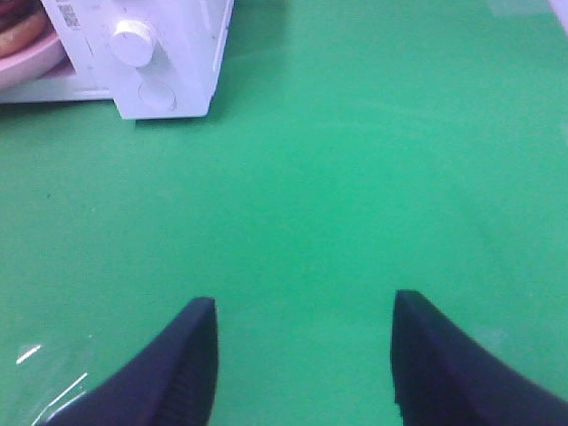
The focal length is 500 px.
Q: The spot at column 285, row 58 or the spot at column 83, row 395, which one's closer?
A: The spot at column 83, row 395.
Q: Estimate the distance between the camera and the spot at column 87, row 202.
A: About 49.2 cm.
Q: is the spot at column 295, row 390 behind the spot at column 187, row 141 depth-wise
Reply YES or NO.
A: NO.
Q: Estimate the distance between the camera and the spot at column 79, row 13.
A: About 43.0 cm.
Q: Checking: how far is the spot at column 533, row 279 from my camera right now?
A: About 40.8 cm.
